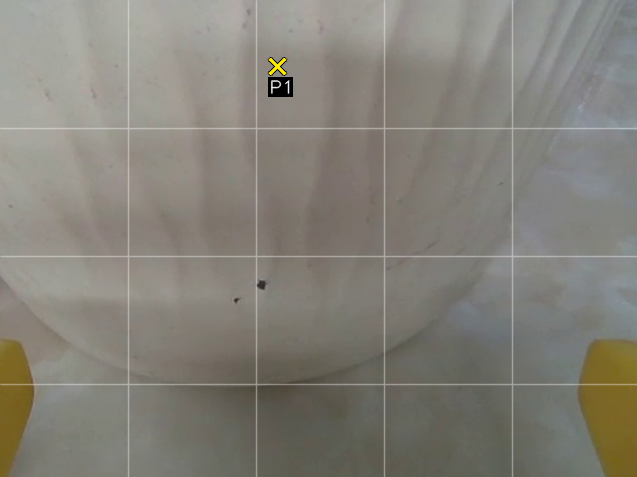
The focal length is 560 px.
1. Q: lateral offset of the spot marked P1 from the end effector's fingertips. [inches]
left by 0.2 in
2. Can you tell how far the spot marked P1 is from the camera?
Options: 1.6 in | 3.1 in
3.1 in
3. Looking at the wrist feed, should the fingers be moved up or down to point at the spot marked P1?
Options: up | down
up
